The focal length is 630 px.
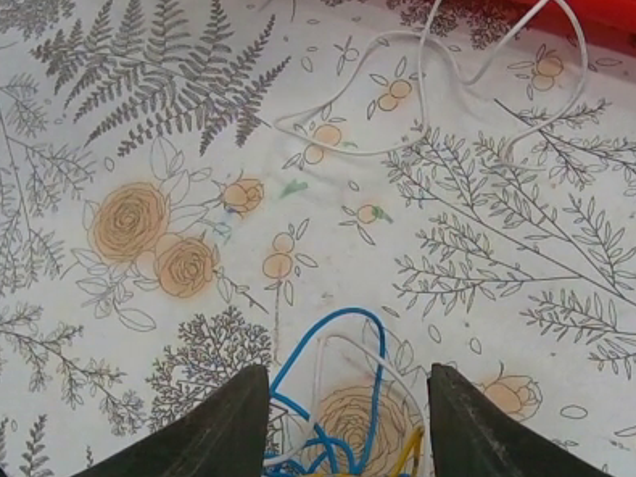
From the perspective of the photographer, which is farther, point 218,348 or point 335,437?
point 218,348

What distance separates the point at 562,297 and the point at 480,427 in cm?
13.2

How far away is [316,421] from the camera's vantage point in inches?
8.96

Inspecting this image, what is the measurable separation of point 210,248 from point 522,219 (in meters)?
0.129

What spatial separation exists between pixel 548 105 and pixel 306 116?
0.101 metres

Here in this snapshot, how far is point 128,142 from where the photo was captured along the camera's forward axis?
1.030 feet

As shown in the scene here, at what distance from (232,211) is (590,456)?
6.71 inches

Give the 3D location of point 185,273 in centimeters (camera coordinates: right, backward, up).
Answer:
(-5.6, -27.3, -1.5)

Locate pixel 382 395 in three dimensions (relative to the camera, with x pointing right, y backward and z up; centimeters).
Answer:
(2.3, -22.4, -5.7)

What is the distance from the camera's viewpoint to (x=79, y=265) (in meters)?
0.294

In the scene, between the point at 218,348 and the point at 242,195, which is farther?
the point at 242,195

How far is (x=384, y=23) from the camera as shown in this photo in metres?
0.291

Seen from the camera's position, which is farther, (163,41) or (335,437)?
(163,41)

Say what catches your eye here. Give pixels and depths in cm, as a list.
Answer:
- worktop (611, 277): 21.4 cm

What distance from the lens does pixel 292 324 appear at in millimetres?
246

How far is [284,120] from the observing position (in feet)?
0.944

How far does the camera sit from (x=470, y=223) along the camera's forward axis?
23.9 centimetres

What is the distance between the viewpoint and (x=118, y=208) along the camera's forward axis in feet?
0.982
